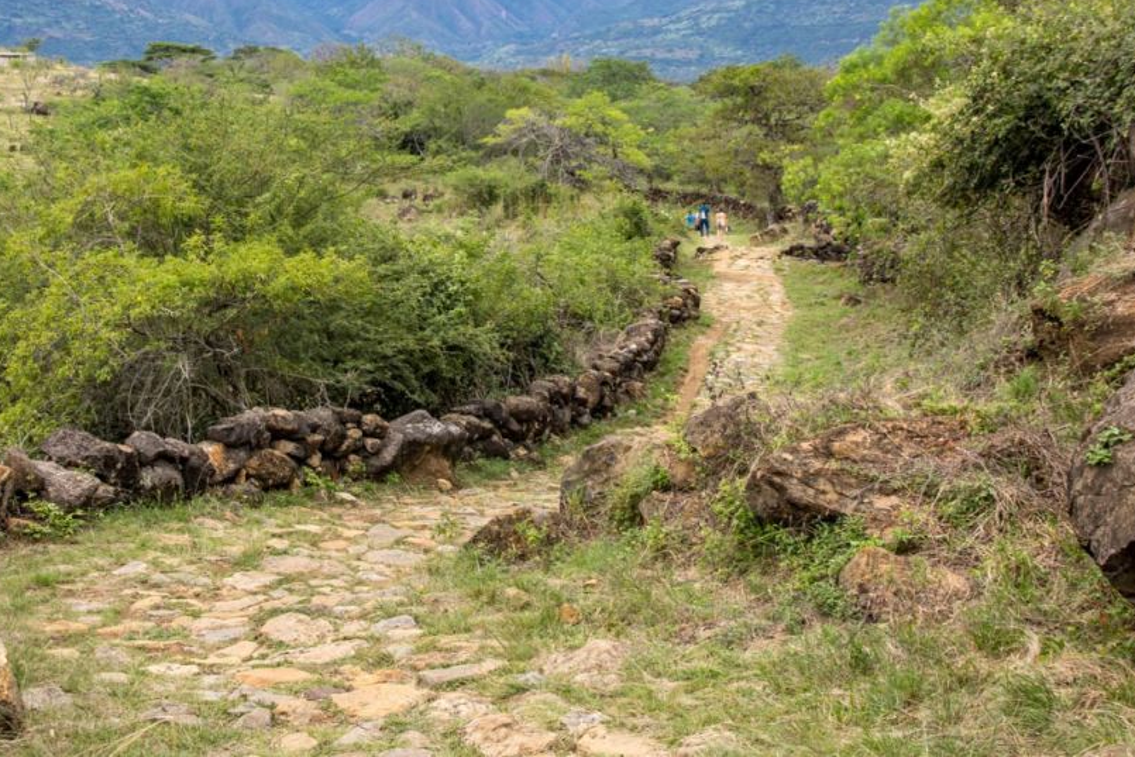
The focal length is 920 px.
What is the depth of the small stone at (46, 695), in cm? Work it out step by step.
Endpoints: (22, 703), (70, 694)
Real size ≈ 19.7 cm
Size in the image = √((70 − 22)² + (703 − 694)²) = 49 px
Depth = focal length × real size ÷ size in the image = 920 × 19.7 ÷ 49 = 369.9 cm
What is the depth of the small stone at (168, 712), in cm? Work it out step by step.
Endpoints: (142, 714), (199, 717)
Real size ≈ 22.9 cm
Size in the image = √((199 − 142)² + (717 − 714)²) = 57 px
Depth = focal length × real size ÷ size in the image = 920 × 22.9 ÷ 57 = 369.6 cm
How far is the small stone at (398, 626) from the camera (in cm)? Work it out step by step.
Endpoints: (372, 632), (417, 622)
Real size ≈ 24.6 cm
Size in the image = √((417 − 372)² + (632 − 622)²) = 46 px
Depth = focal length × real size ÷ size in the image = 920 × 24.6 ÷ 46 = 492.0 cm
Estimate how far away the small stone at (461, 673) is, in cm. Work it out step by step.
Endpoints: (418, 679), (506, 664)
Real size ≈ 40.0 cm
Size in the image = √((506 − 418)² + (679 − 664)²) = 89 px
Depth = focal length × real size ÷ size in the image = 920 × 40.0 ÷ 89 = 413.5 cm
